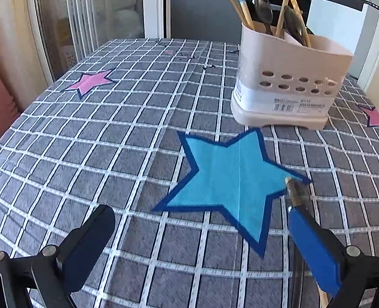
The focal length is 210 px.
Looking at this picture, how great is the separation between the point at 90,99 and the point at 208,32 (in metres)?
1.84

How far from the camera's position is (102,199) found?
7.93 inches

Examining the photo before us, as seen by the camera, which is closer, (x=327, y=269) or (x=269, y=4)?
(x=327, y=269)

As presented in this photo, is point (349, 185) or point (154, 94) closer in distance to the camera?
point (349, 185)

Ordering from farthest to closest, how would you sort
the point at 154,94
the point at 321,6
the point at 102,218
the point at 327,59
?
the point at 321,6
the point at 154,94
the point at 327,59
the point at 102,218

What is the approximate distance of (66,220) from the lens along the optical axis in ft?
0.59

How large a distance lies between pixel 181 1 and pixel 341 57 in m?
1.97

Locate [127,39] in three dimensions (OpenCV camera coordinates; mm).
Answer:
(-200, -360, 571)

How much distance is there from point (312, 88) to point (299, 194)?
0.14m

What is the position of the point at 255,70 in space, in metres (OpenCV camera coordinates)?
(0.076, -0.098, 0.222)

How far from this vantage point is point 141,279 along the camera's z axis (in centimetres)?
14.9

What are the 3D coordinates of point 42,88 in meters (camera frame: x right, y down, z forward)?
(-0.818, -0.347, 0.896)

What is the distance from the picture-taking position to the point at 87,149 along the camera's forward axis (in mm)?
250

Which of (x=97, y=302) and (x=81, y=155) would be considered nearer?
(x=97, y=302)

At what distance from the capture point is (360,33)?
400mm

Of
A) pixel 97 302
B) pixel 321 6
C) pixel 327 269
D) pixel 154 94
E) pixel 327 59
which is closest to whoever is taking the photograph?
pixel 327 269

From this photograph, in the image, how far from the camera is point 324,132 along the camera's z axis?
0.27 meters

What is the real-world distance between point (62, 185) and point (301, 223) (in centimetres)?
23.7

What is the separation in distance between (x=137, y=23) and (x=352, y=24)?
0.75 m

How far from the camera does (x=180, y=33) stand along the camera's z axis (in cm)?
186.3

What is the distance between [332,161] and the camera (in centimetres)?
23.3

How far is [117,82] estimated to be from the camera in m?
0.37

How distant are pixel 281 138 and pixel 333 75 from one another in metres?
0.11
